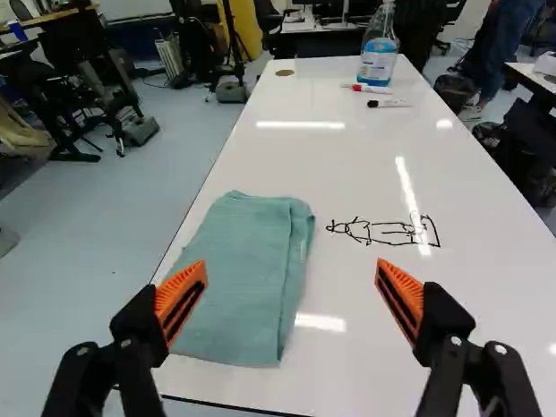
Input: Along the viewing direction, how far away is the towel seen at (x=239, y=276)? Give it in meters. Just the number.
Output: 0.261
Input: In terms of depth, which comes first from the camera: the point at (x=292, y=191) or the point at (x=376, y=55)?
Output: point at (x=292, y=191)
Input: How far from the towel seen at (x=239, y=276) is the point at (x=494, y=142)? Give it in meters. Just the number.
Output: 1.492
